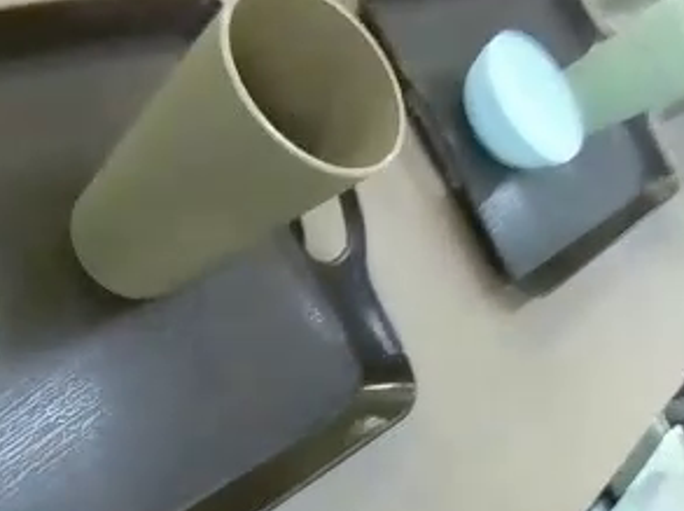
Is the spot at (24, 404) more than 31 inches from where the picture was taken?
no
Check whether the distance from the camera to the spot at (43, 40) exceeds 8.6 inches.
yes
Is the distance from the camera to the spot at (59, 463) smaller than the distance from the camera to the spot at (50, 71)?
yes
Estimate how far the spot at (440, 474) lies from the spot at (24, 404) in the physical scene. Use inches. Tell me briefly.
Roughly 11.2 inches in a straight line.
depth of the spot at (124, 71)
Use inches. Tell me briefly.
The camera is 18.9 inches from the spot at (124, 71).
The spot at (124, 71) is how far from the spot at (110, 260)? Use inches. Tell me briefly.
~5.5 inches
Can you see whether the spot at (110, 260) or the spot at (440, 474) is farther from the camera? Tell me briefly.
The spot at (440, 474) is deeper.
Could you tell me how far apart the spot at (50, 71) and the spot at (59, 463) really are? Use inches. Tell me briefly.
roughly 8.4 inches
